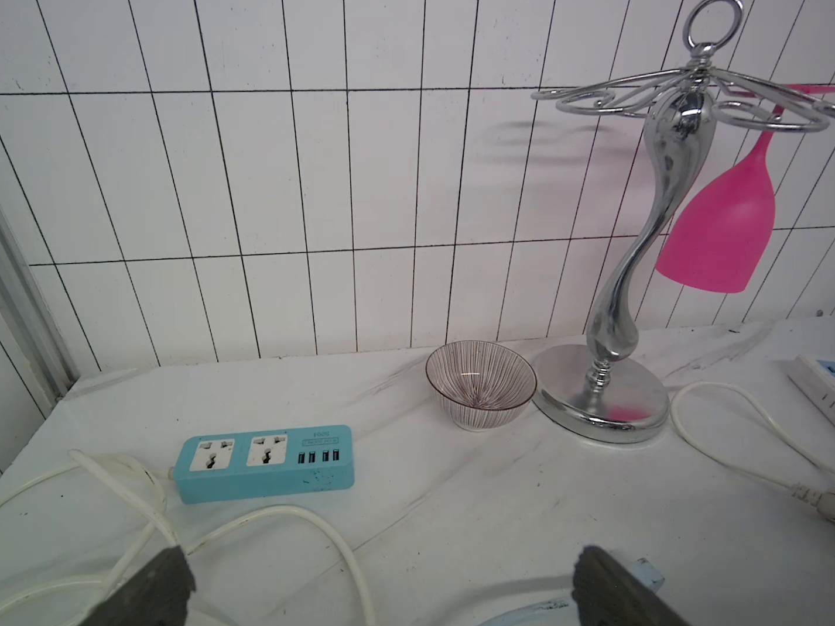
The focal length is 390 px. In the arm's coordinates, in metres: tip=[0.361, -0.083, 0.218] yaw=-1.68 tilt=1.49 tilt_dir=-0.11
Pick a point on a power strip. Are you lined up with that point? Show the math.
Power strip: pixel (271, 463)
Where the gripper would land if lowered straight down: below the image
Offset right in the image ≈ -0.084 m
Offset up in the image ≈ 0.188 m
Image right, in the arm's axes = (cos(yaw), sin(yaw)) = (cos(-1.68), sin(-1.68)) = (-0.109, -0.994)
Image up, in the arm's axes = (-sin(yaw), cos(yaw)) = (0.994, -0.109)
Move = offset right · image right + offset up · image up = -0.084 · (-0.109, -0.994) + 0.188 · (0.994, -0.109) = (0.196, 0.063) m
Target = tip + move = (0.361, -0.083) + (0.196, 0.063) = (0.557, -0.020) m
Distance to move = √(0.196² + 0.063²) = 0.206 m
Lined up (within 0.02 m)? 0.206 ≥ 0.02, so no
